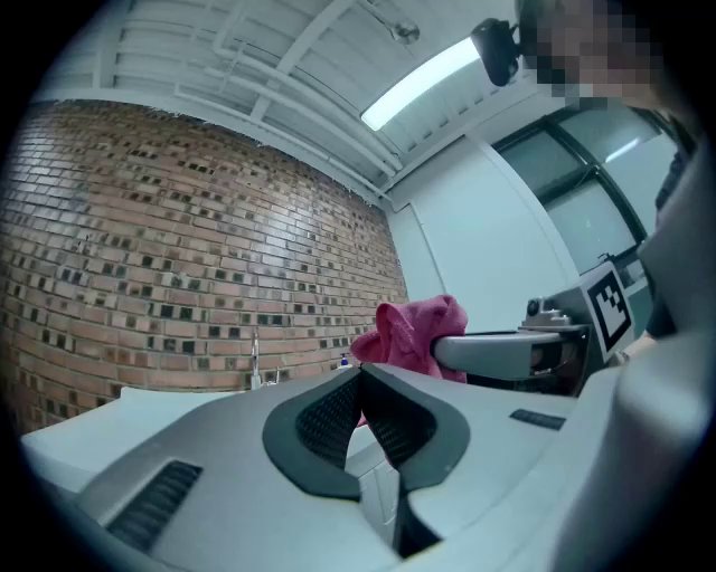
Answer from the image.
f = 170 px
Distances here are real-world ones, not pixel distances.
Q1. How far is it from pixel (412,299) over to pixel (368,310)? Roughly is fine.
A1. Roughly 0.6 m

Q2. Does the cloth sit beyond the 0.3 m mark from the camera? Return a boolean. If something is missing from the image, reply can't see it.
A2. False

Q3. What's the distance between pixel (405,223) and pixel (313,366)? Roughly is fine.
A3. Roughly 1.7 m

